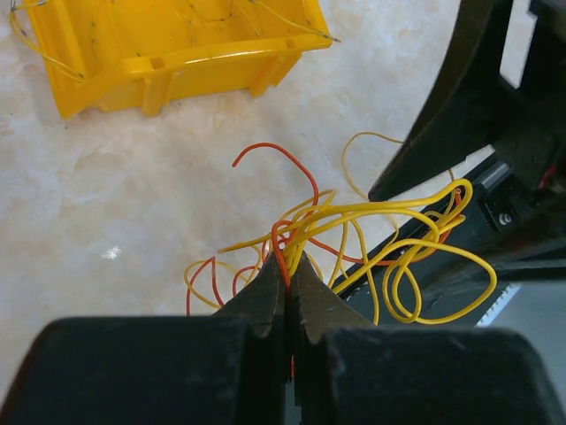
So how far away from us is the point at (161, 202) in this picture? Answer in a sentence. From the viewpoint of this photo, the point at (161, 202) is 0.256 m away.
Could you tell me how far apart the point at (526, 42) and the point at (470, 150) really are? Answer in a sentence. The actual distance between the point at (526, 42) and the point at (470, 150) is close to 0.425 m.
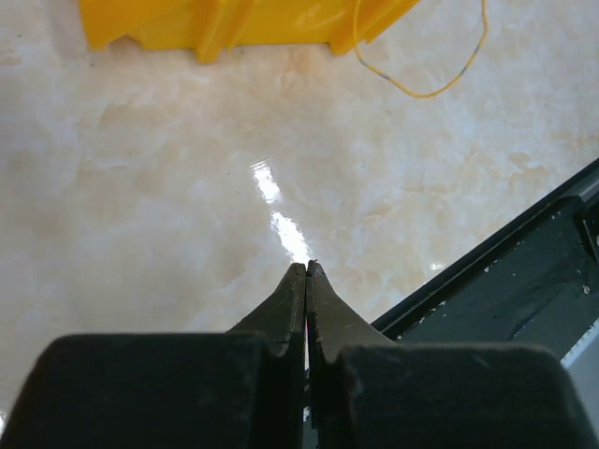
So how far away from us is the point at (270, 51) in this picture? Answer in a sentence. From the viewpoint of this photo, the point at (270, 51) is 0.226 m away.
Could you tell me how far apart the point at (213, 38) and the point at (483, 36) really are? Answer in a sentence. The actual distance between the point at (213, 38) and the point at (483, 36) is close to 0.249 m.
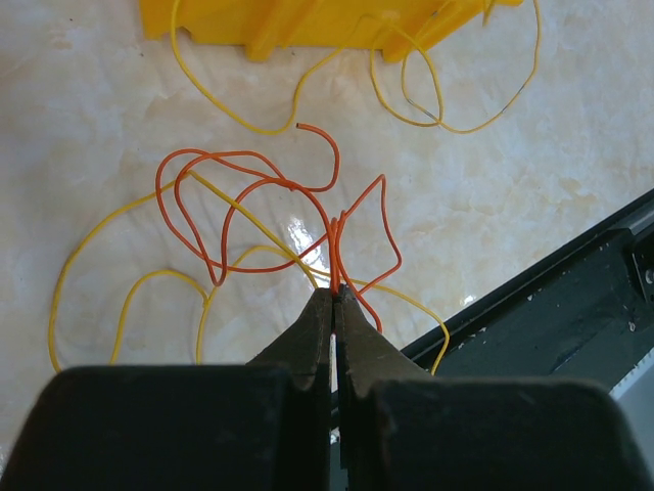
So how far away from us is the point at (325, 316) in this picture? Answer in a sentence. From the viewpoint of this photo, the point at (325, 316) is 0.112 m away.
Could you tell me how far apart the point at (179, 69) and the point at (446, 365) really are? Answer in a sentence. The actual distance between the point at (179, 69) and the point at (446, 365) is close to 0.240 m.
